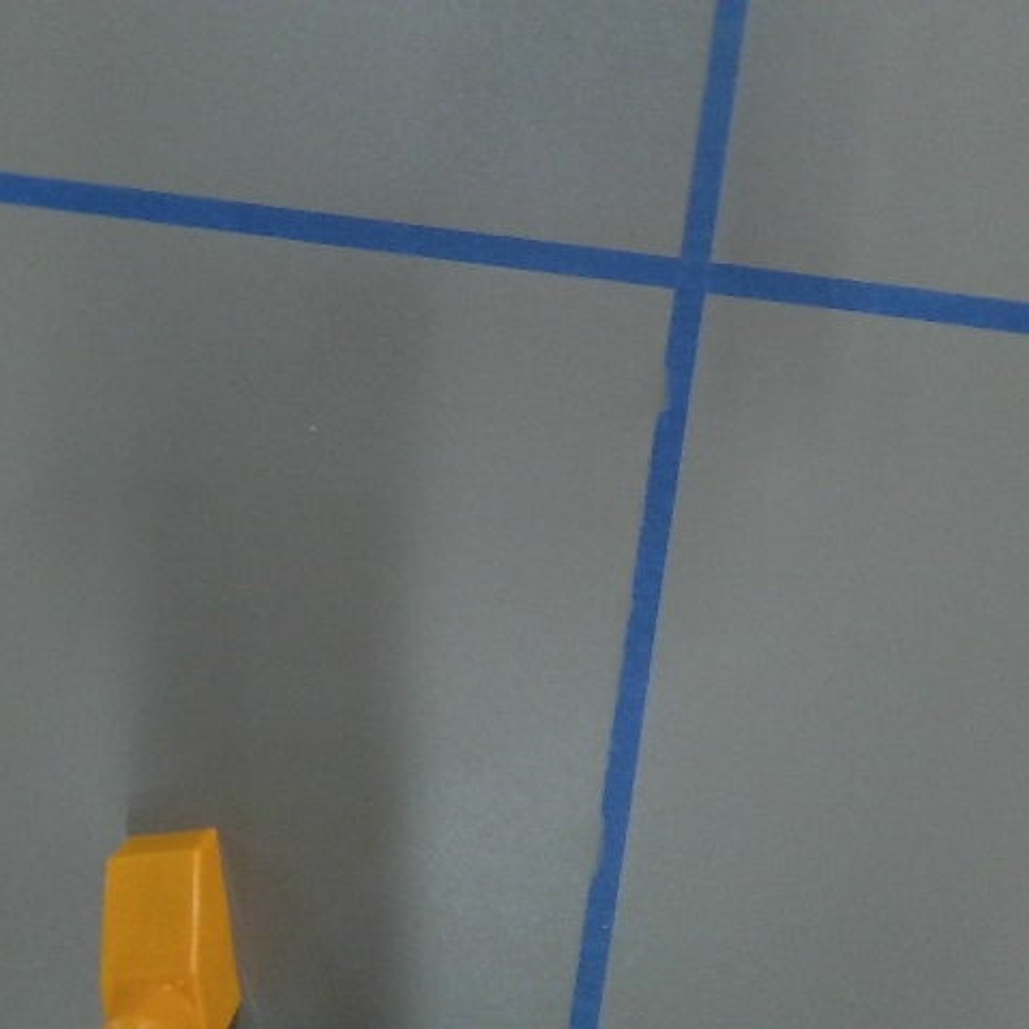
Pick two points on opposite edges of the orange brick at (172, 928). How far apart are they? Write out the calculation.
Actual span ≈ 4.3 cm
Opposite edges: (101, 928), (232, 928)
Apparent span = 232 - 101 = 131 px
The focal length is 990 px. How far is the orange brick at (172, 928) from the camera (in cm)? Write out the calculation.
Depth = focal length × actual span / apparent span = 990 × 4.3 / 131 = 32.5 cm
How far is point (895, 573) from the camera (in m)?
0.328
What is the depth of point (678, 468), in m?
0.327
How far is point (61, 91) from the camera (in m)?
0.324
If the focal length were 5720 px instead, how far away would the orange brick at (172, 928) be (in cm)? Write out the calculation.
Depth = focal length × actual span / apparent span = 5720 × 4.3 / 131 = 187.8 cm
